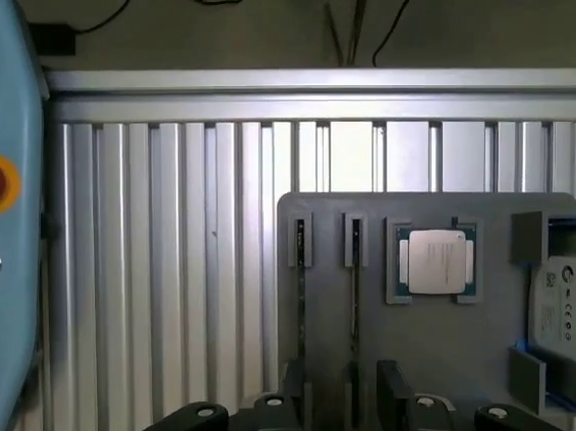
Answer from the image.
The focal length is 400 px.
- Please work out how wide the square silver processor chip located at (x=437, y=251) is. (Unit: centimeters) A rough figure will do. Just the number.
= 4
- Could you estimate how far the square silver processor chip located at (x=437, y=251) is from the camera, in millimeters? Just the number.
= 263
